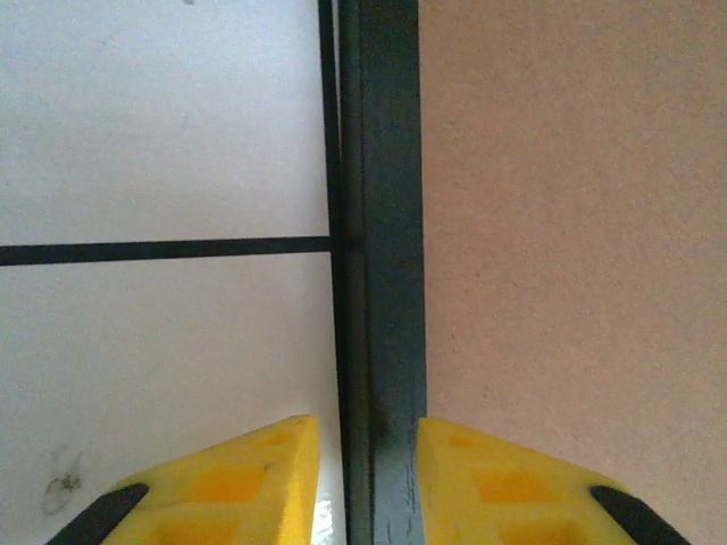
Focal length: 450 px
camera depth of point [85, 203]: 9.2 cm
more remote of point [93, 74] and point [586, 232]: point [586, 232]
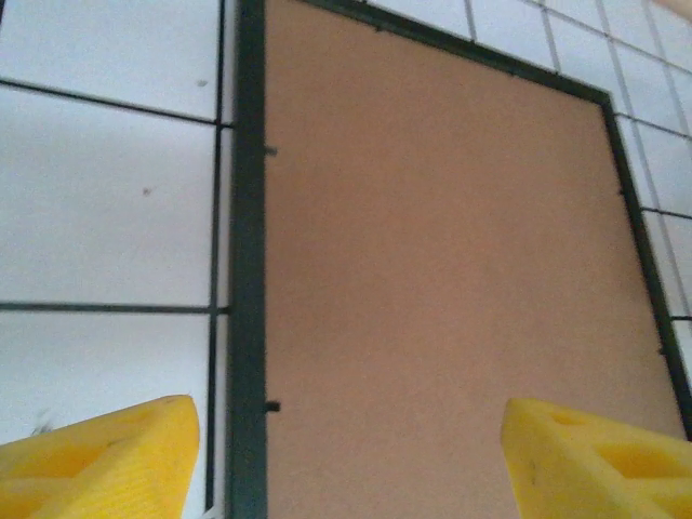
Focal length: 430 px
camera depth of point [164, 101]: 21.8 cm
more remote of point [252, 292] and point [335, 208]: point [335, 208]
